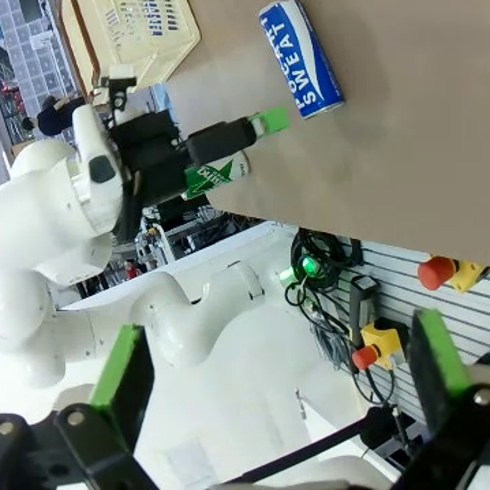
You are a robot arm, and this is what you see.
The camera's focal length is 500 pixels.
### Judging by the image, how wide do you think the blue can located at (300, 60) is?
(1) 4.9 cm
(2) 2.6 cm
(1) 4.9 cm

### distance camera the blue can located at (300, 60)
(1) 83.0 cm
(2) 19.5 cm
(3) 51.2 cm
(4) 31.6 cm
(3) 51.2 cm

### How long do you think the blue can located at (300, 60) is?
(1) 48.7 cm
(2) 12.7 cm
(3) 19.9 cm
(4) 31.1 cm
(2) 12.7 cm

